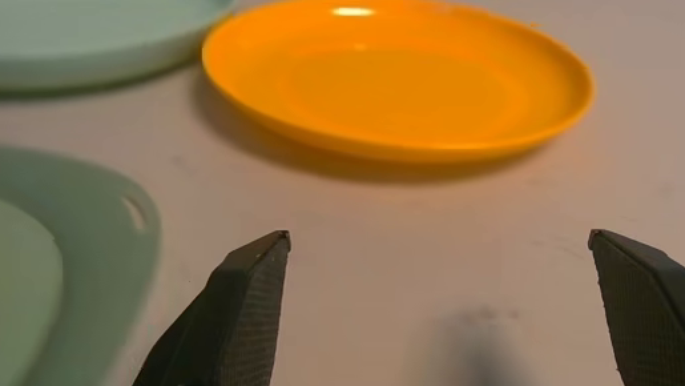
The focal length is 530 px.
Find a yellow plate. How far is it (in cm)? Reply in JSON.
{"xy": [410, 79], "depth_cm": 27.9}
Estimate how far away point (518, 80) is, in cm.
28.0
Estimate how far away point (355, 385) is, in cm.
14.2
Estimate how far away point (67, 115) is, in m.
0.233
